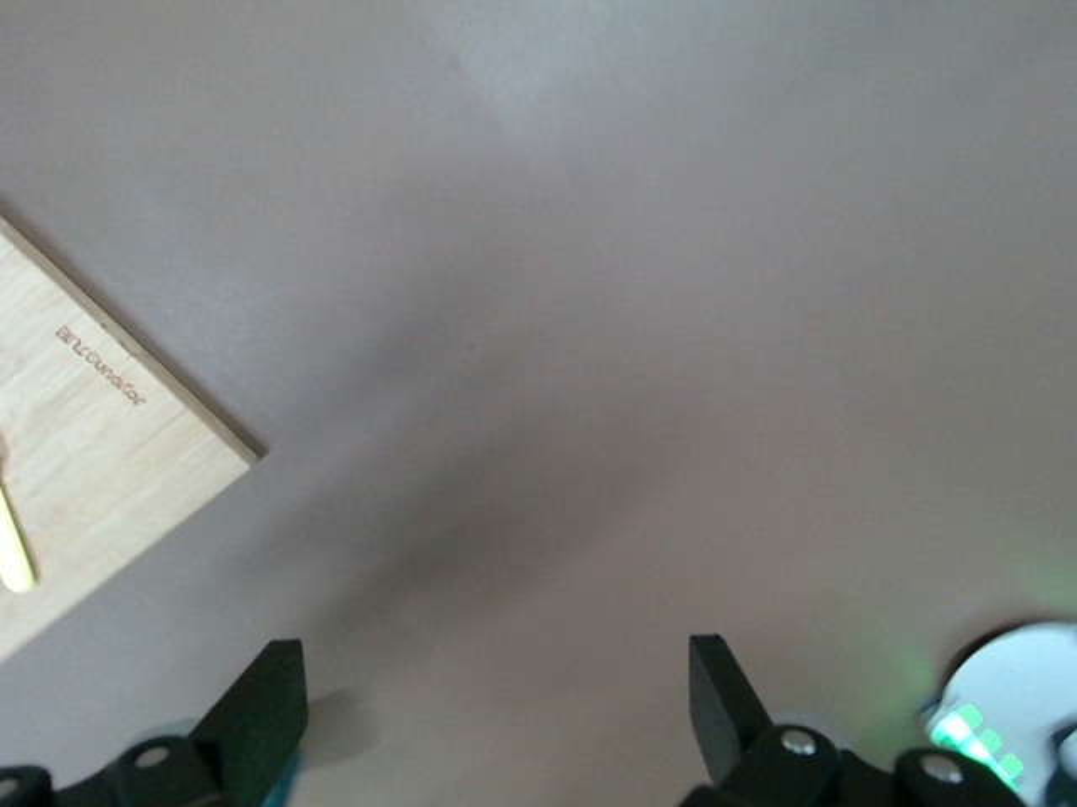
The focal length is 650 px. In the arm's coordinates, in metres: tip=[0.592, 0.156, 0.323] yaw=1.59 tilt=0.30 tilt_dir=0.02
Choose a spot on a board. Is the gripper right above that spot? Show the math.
Board: at (113, 453)
Going straight down, the gripper lands at: (520, 306)
Gap right in the picture ≈ -0.301 m
Gap up in the picture ≈ -0.099 m
Picture right, in the arm's axes = (cos(yaw), sin(yaw)) = (cos(1.59), sin(1.59)) = (-0.019, 1.000)
Picture up, in the arm's axes = (-sin(yaw), cos(yaw)) = (-1.000, -0.019)
Move = gap right × picture right + gap up × picture up = -0.301 × (-0.019, 1.000) + (-0.099) × (-1.000, -0.019) = (0.105, -0.299) m
New position = tip + move = (0.592, 0.156) + (0.105, -0.299) = (0.697, -0.143) m
Distance to move = √(0.105² + (-0.299)²) = 0.317 m
Lined up (within 0.02 m)? 0.317 ≥ 0.02, so no
